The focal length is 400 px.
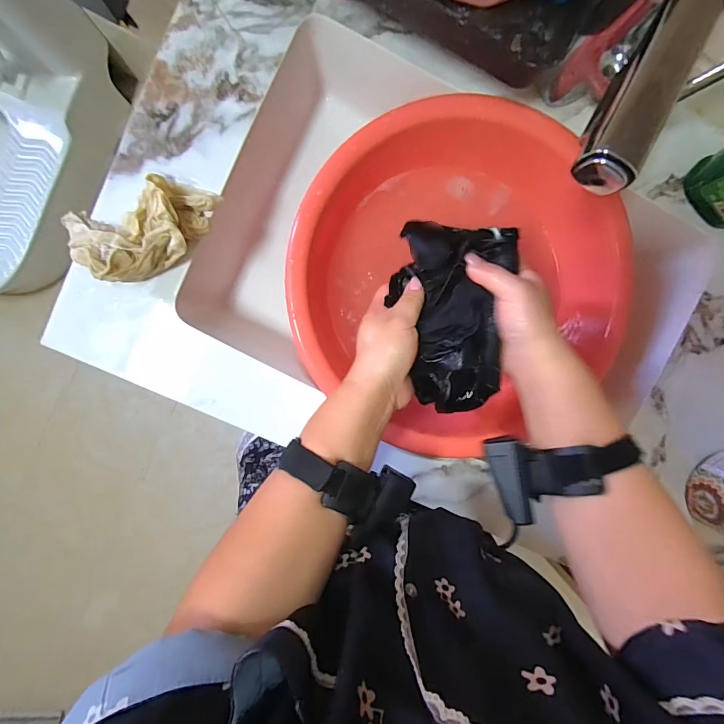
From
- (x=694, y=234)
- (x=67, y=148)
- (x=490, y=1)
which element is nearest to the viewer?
(x=490, y=1)

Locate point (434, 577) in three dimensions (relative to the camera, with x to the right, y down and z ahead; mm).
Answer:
(55, 164, 305)

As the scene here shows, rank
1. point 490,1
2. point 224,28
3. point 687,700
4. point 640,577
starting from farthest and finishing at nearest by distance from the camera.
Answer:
point 224,28 → point 490,1 → point 640,577 → point 687,700

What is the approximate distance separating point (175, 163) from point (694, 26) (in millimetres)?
384

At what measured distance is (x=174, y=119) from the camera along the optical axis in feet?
1.206

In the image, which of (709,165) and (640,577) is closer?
(640,577)

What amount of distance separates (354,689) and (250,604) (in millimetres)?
91

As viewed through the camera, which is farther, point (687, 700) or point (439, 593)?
point (439, 593)

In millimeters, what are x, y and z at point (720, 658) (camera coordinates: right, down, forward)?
(205, 170, 230)

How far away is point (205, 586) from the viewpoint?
10.33 inches

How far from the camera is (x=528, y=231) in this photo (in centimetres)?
48.9

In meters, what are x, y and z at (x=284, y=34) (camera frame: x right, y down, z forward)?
(-0.072, -0.302, 0.370)

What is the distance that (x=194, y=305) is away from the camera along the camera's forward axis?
0.432m

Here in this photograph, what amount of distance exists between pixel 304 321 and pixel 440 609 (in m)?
0.270

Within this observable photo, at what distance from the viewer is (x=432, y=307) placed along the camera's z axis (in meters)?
0.355

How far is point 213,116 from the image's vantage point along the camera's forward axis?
0.370m

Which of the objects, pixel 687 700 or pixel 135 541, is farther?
pixel 135 541

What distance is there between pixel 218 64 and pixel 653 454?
0.607 m

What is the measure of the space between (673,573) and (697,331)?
0.308 meters

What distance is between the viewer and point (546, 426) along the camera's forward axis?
323 mm

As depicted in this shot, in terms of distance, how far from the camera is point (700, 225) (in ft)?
1.413

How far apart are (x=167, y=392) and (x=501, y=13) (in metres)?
0.449

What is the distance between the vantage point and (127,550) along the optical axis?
1.774m
